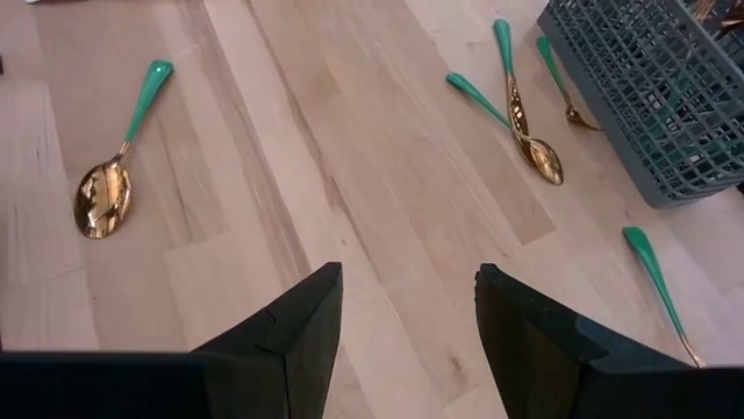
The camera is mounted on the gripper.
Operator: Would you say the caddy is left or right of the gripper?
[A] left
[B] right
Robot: B
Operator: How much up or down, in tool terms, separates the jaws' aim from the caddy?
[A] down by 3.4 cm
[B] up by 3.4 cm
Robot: B
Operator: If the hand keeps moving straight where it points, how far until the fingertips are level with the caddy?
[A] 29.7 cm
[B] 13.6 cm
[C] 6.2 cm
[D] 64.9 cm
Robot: A
